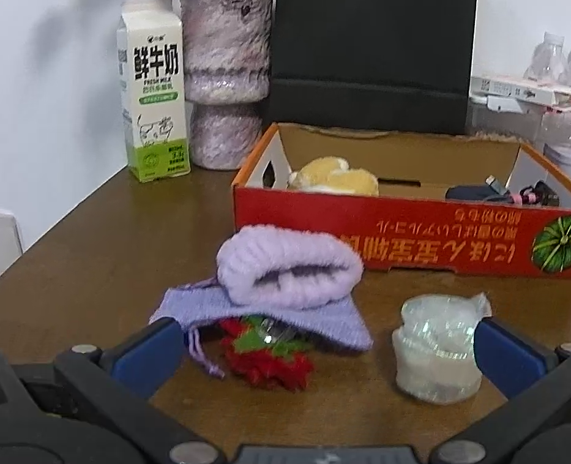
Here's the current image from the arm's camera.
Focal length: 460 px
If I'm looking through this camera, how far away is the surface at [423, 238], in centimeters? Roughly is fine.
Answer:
From the lens, the surface at [423, 238] is about 36 cm away.
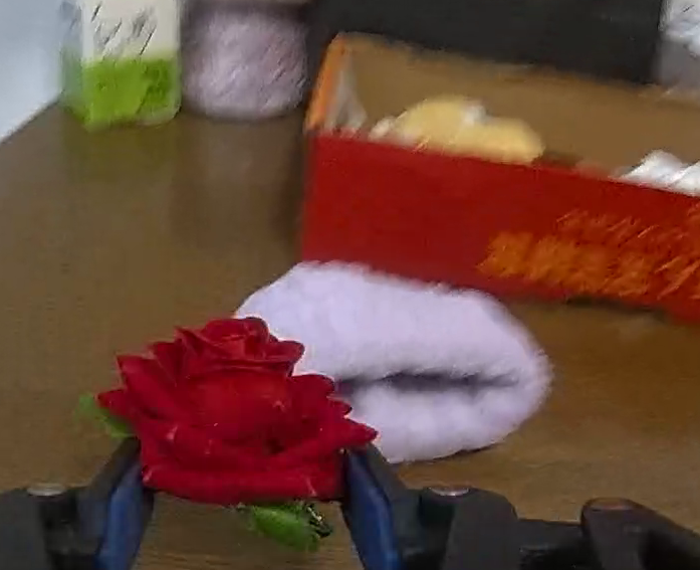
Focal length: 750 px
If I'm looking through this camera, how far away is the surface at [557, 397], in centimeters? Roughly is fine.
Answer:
From the lens, the surface at [557, 397] is about 30 cm away.
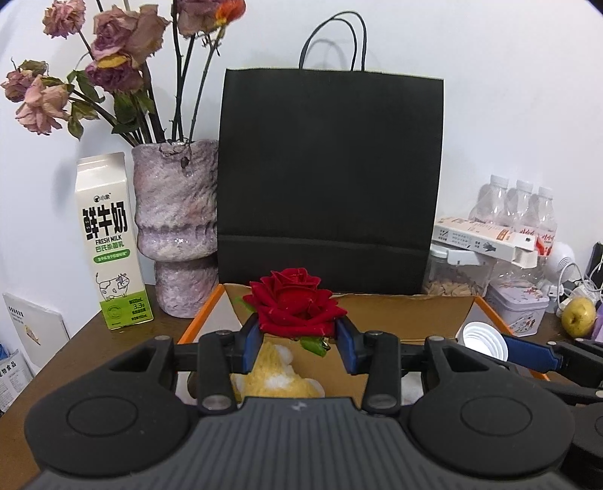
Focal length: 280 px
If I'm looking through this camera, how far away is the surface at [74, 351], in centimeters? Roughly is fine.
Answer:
From the lens, the surface at [74, 351] is about 27 cm away.
